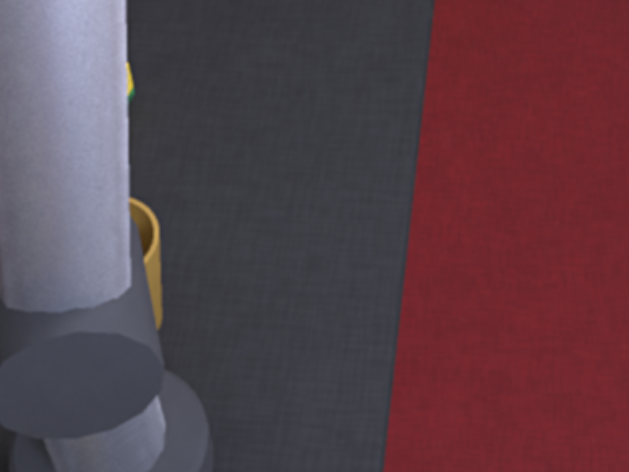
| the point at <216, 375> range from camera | 95.9cm |
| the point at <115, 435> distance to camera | 83.3cm |
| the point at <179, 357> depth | 97.0cm |
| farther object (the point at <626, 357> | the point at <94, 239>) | the point at <626, 357> |
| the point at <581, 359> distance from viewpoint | 201.1cm |
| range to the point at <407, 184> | 105.1cm |
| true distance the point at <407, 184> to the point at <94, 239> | 38.3cm |
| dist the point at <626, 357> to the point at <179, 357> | 116.0cm |
